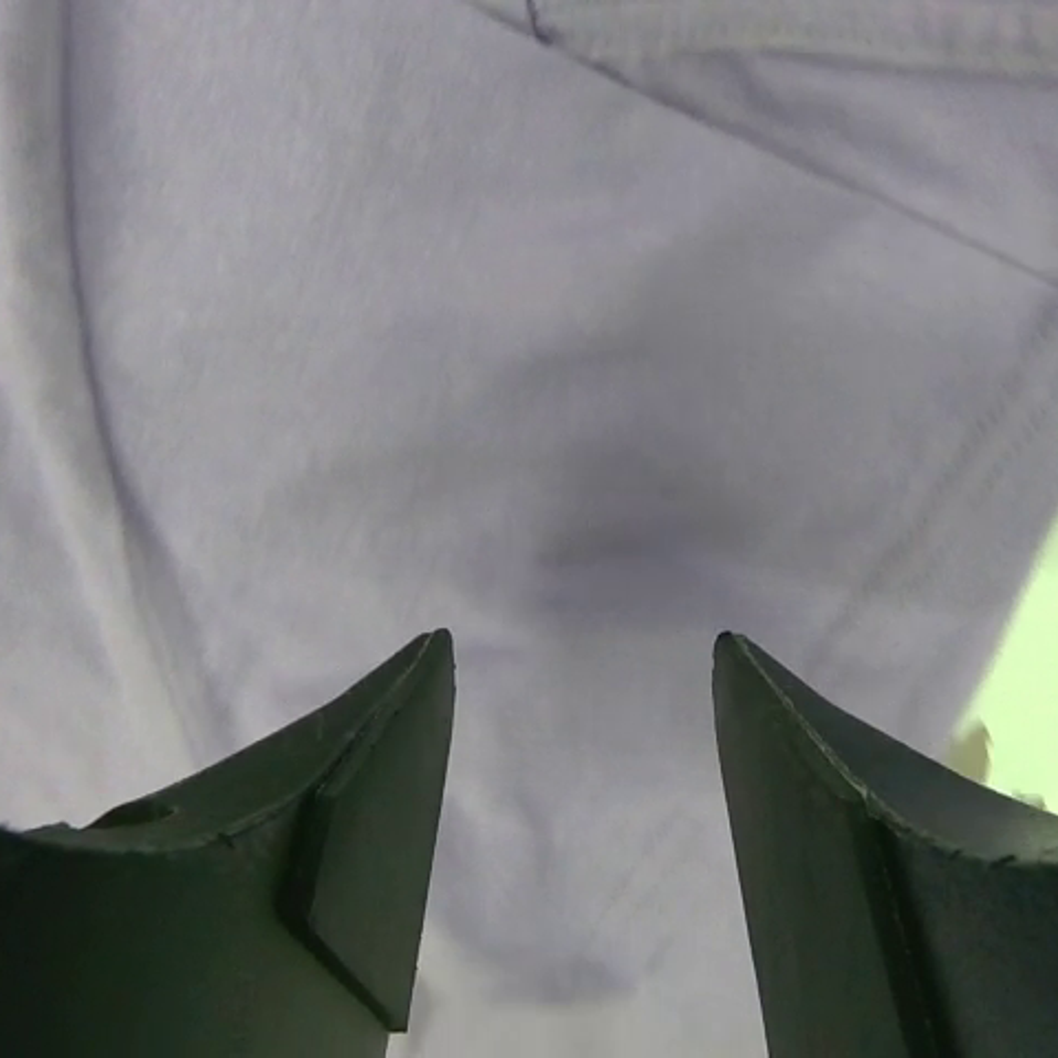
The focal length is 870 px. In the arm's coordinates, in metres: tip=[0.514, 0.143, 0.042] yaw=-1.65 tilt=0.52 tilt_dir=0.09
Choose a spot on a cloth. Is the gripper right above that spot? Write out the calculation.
Cloth: at (587, 336)
Going straight down, the gripper lands at: (596, 577)
Error right in the image ≈ -0.001 m
Error up in the image ≈ 0.048 m
Image right, in the arm's axes = (cos(yaw), sin(yaw)) = (cos(-1.65), sin(-1.65)) = (-0.079, -0.997)
Image up, in the arm's axes = (-sin(yaw), cos(yaw)) = (0.997, -0.079)
Move = error right × image right + error up × image up = -0.001 × (-0.079, -0.997) + 0.048 × (0.997, -0.079) = (0.048, -0.003) m
Goal = tip + move = (0.514, 0.143) + (0.048, -0.003) = (0.562, 0.140) m
Length of the move = √(0.048² + (-0.003)²) = 0.048 m
Lined up (within 0.02 m)? 0.048 ≥ 0.02, so no
